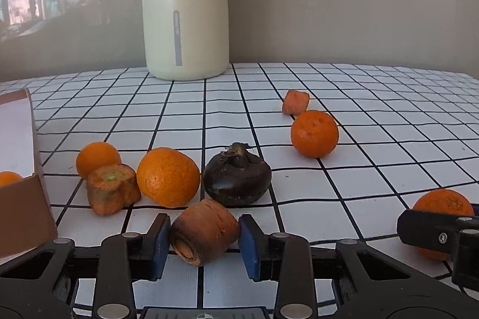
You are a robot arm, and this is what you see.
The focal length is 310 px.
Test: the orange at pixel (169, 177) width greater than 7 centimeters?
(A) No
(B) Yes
(A) No
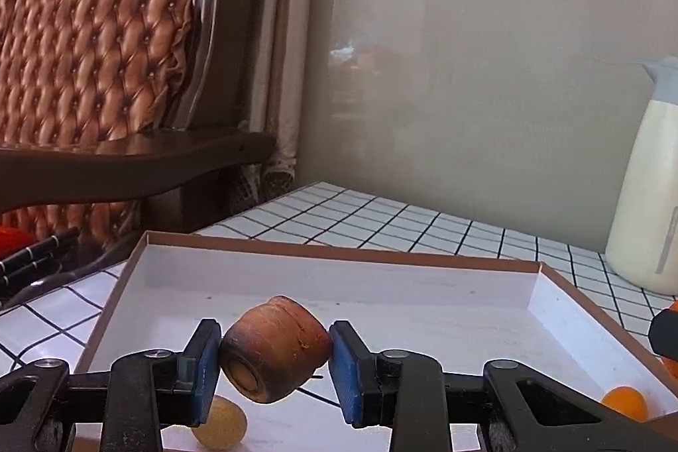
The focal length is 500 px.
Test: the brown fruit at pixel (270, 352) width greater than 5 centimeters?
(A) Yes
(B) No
(B) No
